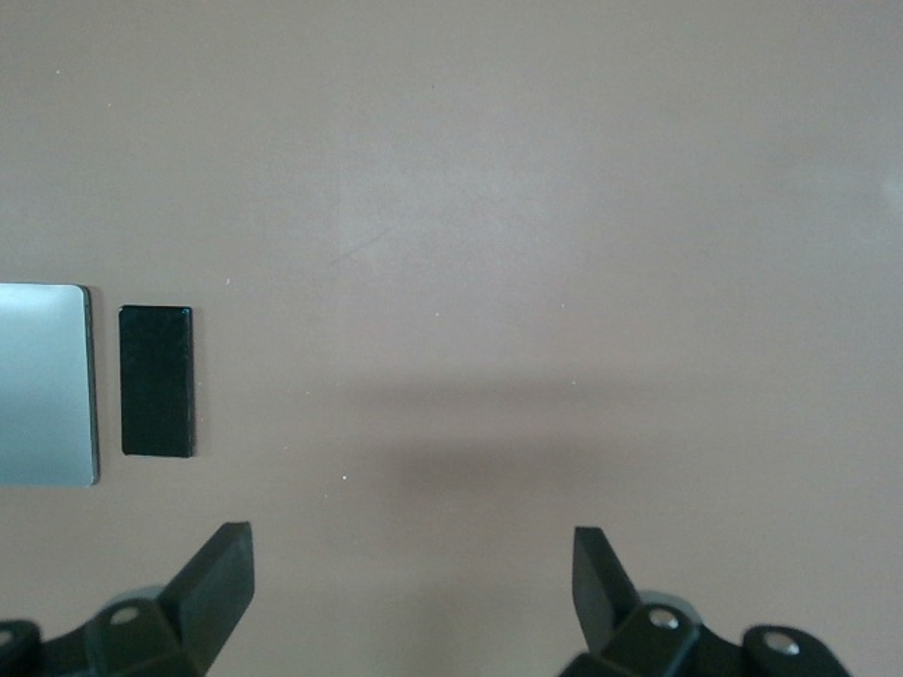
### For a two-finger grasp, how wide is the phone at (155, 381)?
7.6 centimetres

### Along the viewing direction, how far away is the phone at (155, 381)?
55.7 centimetres

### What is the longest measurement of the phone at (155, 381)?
15.6 centimetres

